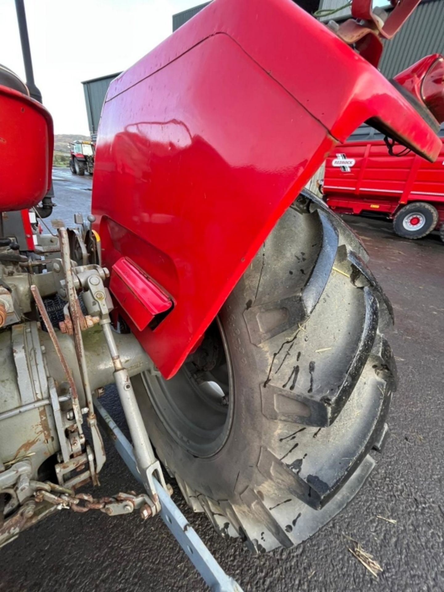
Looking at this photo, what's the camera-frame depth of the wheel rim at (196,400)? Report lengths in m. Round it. About 1.15 meters from the camera.
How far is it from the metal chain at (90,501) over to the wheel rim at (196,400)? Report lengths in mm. roughly 450 millimeters
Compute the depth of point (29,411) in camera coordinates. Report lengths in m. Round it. That's 0.77 meters.
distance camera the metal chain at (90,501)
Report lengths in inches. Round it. Roughly 30 inches.
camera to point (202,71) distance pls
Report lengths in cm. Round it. Its depth is about 63 centimeters.
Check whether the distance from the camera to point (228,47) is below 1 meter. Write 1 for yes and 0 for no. 1
